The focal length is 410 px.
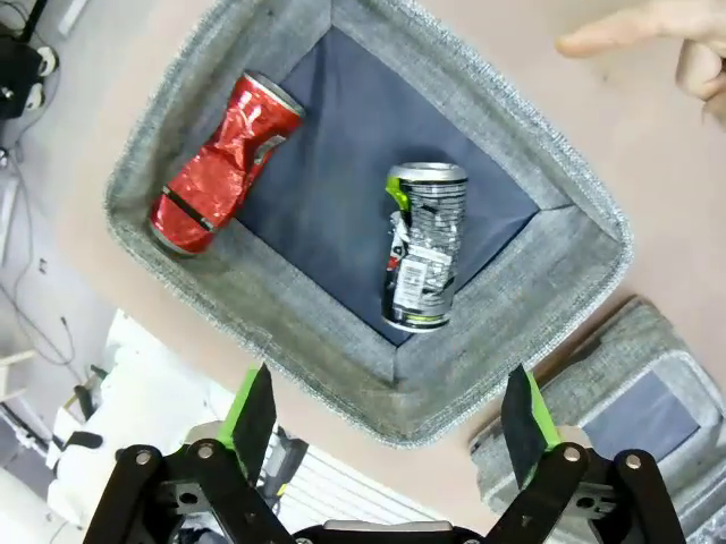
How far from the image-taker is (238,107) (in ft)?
0.85

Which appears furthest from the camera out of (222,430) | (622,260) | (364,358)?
(364,358)

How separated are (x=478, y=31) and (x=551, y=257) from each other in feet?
0.60

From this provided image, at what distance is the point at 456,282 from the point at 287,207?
0.15m

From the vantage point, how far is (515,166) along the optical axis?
0.961 feet

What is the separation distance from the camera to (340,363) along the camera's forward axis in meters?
0.33

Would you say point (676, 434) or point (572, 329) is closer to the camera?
point (572, 329)

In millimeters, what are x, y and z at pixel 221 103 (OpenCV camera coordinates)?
(-94, -124, 260)

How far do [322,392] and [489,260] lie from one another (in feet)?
0.55

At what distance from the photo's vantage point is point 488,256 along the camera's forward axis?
0.32m

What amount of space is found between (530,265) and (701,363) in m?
0.33

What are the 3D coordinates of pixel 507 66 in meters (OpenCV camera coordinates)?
(0.117, -0.165, 0.272)

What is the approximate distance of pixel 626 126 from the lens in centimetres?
28.7

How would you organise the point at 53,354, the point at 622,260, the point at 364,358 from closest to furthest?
the point at 622,260
the point at 364,358
the point at 53,354

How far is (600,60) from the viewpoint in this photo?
0.27 metres

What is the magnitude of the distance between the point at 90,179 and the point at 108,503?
1.035 feet

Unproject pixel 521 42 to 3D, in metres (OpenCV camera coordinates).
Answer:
(0.129, -0.185, 0.265)

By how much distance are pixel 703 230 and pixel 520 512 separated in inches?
16.72

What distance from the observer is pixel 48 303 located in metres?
1.21

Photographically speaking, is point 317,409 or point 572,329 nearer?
point 572,329

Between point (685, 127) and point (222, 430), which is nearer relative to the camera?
point (222, 430)

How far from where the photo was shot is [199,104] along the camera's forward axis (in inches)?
9.53

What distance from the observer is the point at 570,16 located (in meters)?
0.26
